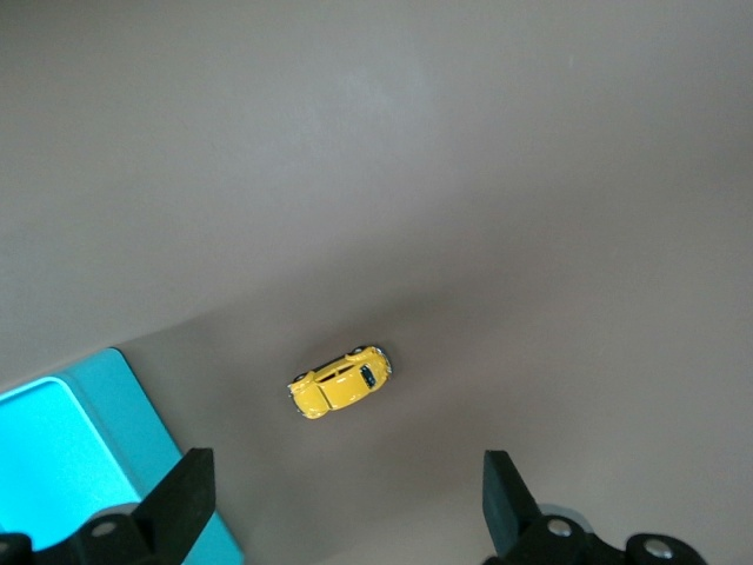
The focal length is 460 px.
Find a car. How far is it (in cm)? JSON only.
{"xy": [335, 385], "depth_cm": 45.0}
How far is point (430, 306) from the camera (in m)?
0.490
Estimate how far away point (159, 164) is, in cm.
44.4
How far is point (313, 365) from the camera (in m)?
0.498
